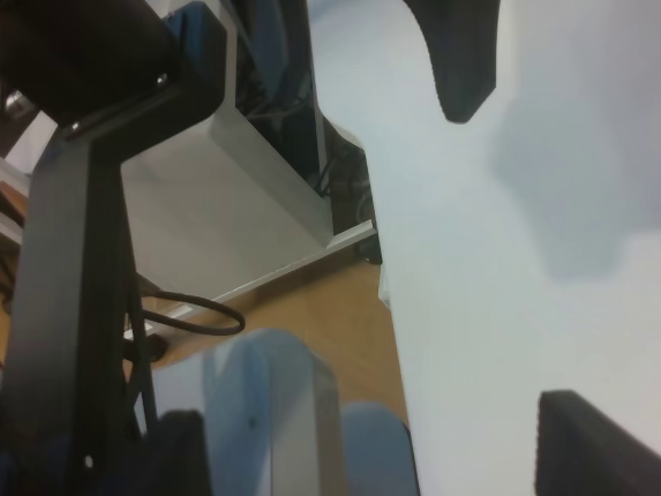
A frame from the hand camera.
Query: The surface at (423,300) from the surface at (182,243), distance? Use a full sentence.
Result: In the real scene, the surface at (423,300) and the surface at (182,243) are separated by 115.8 cm, point to point.
Query: The surface at (96,52) from the surface at (44,323), distance? Use a full sentence.
Result: In the real scene, the surface at (96,52) and the surface at (44,323) are separated by 16.2 cm, point to point.
Query: The surface at (516,301) from the surface at (342,232), distance? Use a full sentence.
Result: In the real scene, the surface at (516,301) and the surface at (342,232) are separated by 115.2 cm, point to point.
Query: delta depth the surface at (428,215) vs the surface at (516,301)? Use a full sentence.
Result: The difference in camera distance, the surface at (428,215) minus the surface at (516,301), is 4.6 cm.
